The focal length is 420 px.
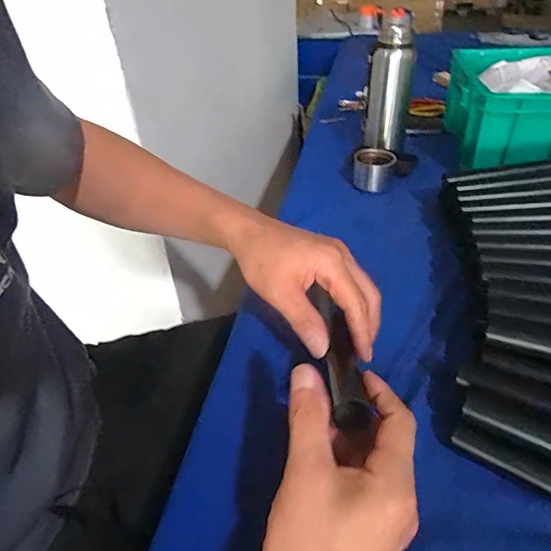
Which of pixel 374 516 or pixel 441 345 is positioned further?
pixel 441 345

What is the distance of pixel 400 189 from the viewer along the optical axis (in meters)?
0.679

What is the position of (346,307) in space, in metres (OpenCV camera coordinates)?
(0.054, 0.023, 0.324)

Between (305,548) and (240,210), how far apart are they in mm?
242

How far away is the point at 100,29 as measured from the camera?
0.607 metres

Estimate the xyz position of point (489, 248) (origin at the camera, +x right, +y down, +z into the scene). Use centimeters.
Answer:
(22.1, -2.9, 43.3)

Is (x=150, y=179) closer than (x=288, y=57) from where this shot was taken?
Yes

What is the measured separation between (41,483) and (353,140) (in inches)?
29.69

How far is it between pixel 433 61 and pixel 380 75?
670 mm

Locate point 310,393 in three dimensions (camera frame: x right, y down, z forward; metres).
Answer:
(0.020, 0.069, 0.258)

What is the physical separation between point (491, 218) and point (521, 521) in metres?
0.300

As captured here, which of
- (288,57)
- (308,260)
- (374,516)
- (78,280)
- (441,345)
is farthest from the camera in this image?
(288,57)

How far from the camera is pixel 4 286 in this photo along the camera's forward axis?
0.838 feet

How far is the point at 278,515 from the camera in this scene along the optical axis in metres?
0.227

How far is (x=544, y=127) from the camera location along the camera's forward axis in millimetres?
585

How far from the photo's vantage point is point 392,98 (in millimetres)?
684

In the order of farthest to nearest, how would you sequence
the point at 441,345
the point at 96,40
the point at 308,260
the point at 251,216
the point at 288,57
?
the point at 288,57, the point at 96,40, the point at 441,345, the point at 251,216, the point at 308,260

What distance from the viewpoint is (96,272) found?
2.556 feet

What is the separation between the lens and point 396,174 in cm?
68.4

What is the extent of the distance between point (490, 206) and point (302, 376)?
355 mm

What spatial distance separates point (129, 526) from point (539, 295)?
424 mm

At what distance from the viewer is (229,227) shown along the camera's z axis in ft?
1.172
